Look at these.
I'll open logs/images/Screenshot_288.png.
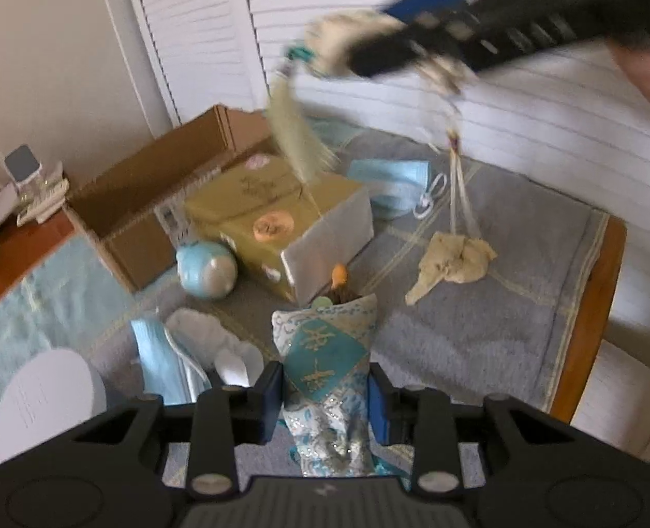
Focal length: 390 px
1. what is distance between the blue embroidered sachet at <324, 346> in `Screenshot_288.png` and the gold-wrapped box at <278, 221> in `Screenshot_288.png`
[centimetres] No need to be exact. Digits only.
15
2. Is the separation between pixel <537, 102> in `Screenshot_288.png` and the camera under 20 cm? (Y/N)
N
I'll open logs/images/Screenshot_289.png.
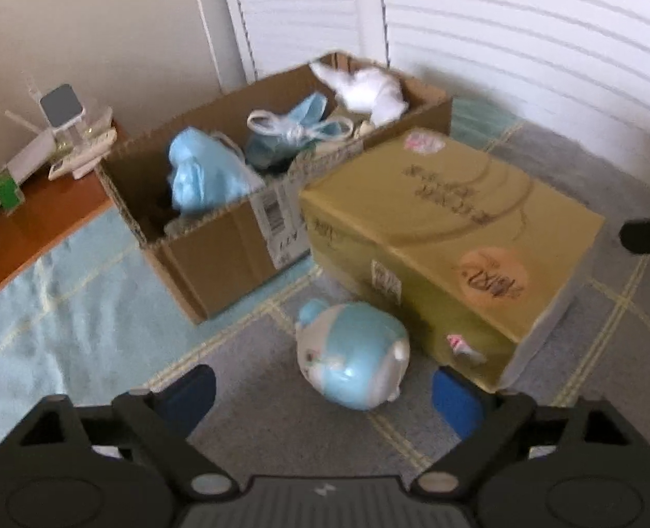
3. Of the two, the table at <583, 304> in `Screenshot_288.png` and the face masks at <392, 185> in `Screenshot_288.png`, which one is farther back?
face masks
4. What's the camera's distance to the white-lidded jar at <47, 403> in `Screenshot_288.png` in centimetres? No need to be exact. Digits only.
18
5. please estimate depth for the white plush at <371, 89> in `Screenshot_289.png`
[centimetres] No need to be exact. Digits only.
26
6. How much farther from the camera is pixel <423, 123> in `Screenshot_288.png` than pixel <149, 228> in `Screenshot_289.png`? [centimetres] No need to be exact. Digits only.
17
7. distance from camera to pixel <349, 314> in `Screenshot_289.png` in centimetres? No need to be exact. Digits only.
15
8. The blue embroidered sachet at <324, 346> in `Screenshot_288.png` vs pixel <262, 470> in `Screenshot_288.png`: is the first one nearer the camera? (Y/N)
Y
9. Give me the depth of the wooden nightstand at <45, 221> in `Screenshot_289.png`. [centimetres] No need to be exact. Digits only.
45
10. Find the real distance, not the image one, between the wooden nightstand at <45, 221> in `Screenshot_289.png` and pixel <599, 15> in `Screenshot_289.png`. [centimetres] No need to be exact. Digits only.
70
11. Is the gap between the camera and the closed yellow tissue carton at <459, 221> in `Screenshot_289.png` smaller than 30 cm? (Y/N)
Y
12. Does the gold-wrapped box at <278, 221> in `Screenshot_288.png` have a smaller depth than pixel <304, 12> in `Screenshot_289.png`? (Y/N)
Y
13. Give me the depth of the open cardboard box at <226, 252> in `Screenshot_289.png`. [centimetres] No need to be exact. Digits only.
20
